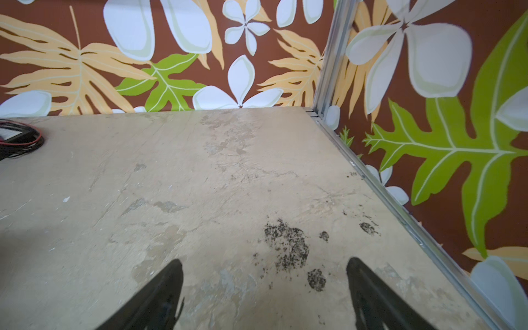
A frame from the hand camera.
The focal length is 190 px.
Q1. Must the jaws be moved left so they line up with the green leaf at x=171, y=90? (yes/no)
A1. Yes

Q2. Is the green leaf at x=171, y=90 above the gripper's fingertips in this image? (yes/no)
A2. Yes.

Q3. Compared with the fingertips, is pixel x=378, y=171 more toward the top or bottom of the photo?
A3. Pixel x=378, y=171 is closer to the top edge than the fingertips.

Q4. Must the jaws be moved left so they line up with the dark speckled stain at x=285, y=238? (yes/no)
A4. No

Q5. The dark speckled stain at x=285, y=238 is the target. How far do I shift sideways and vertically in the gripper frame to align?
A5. In the tool frame, pointing the fingers straight at the dark speckled stain at x=285, y=238 calls for a shift of 24 millimetres right and 79 millimetres down.

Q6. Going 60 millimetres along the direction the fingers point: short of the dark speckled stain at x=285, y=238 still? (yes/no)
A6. Yes

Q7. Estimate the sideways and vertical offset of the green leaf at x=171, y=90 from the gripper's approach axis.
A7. The sideways and vertical offset from the gripper's axis to the green leaf at x=171, y=90 is 216 millimetres left and 41 millimetres up.

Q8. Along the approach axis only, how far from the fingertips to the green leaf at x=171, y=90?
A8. The approach depth from the fingertips to the green leaf at x=171, y=90 is about 392 millimetres.

